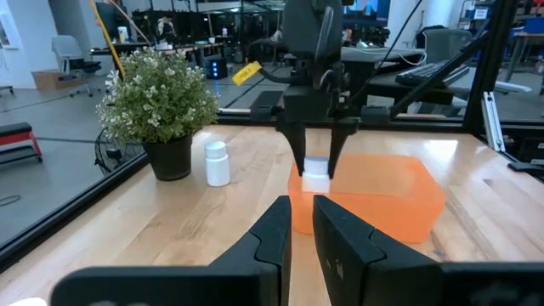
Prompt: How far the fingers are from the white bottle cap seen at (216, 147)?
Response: roughly 351 mm

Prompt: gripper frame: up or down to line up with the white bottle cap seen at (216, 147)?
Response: down

